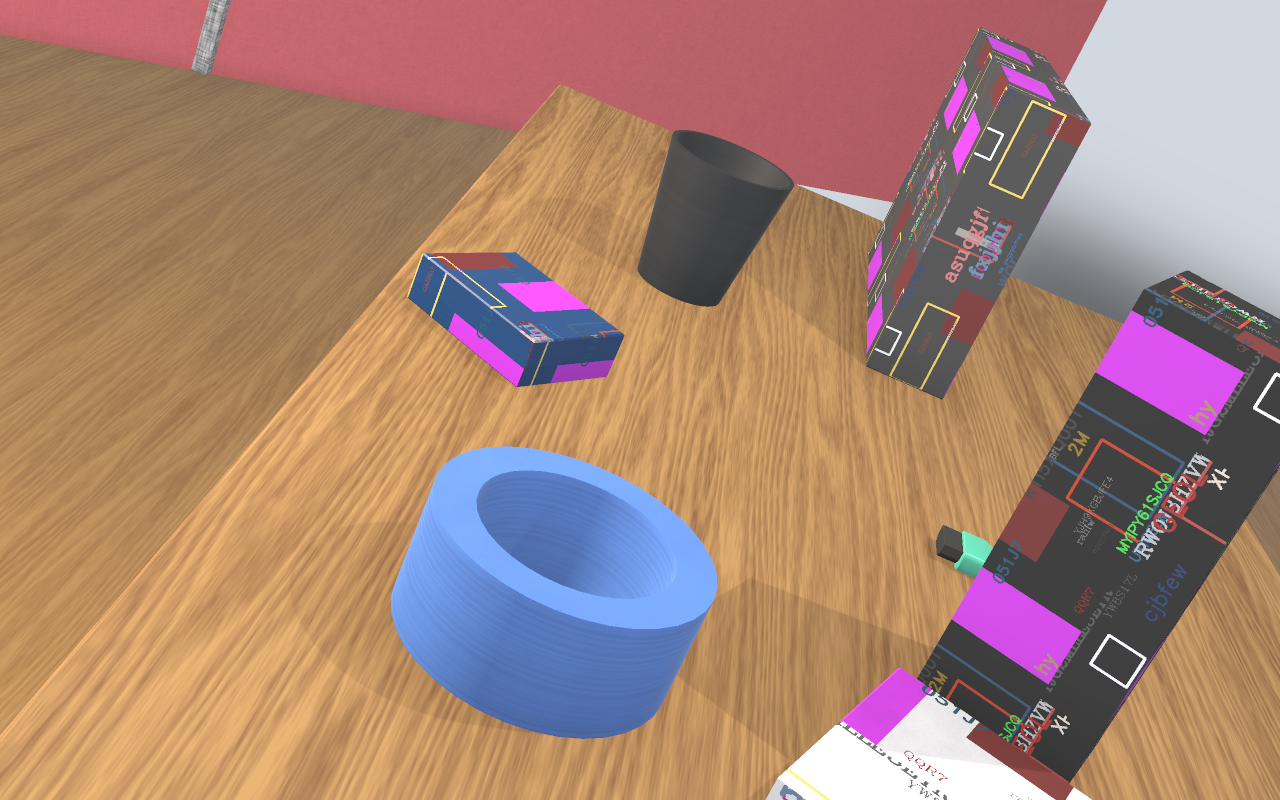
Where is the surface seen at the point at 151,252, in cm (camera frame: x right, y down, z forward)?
(-94.3, -28.5, 283.0)

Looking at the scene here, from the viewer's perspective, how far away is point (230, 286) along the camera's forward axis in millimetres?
2833

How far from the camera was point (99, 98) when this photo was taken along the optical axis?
3422 millimetres

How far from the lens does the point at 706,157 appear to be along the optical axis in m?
0.945

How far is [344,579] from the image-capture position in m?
0.526

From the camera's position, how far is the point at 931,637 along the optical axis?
65.9cm

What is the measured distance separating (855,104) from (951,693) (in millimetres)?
4845

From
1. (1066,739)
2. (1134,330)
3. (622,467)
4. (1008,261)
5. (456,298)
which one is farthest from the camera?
(1008,261)

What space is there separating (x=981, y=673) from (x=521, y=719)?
19.0 cm

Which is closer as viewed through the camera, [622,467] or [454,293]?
[622,467]

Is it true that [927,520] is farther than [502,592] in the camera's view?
Yes

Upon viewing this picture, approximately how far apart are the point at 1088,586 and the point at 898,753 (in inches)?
3.74

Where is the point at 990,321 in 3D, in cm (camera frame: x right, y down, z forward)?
(27.6, -6.2, 115.3)

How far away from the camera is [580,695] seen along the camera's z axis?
1.601 ft

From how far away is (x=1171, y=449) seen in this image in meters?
0.519

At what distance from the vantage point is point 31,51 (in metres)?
3.517

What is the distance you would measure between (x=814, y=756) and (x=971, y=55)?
2.366ft
